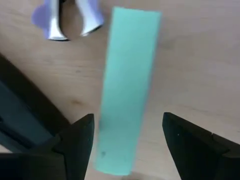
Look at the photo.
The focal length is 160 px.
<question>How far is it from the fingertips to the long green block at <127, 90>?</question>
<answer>Around 2.0cm</answer>
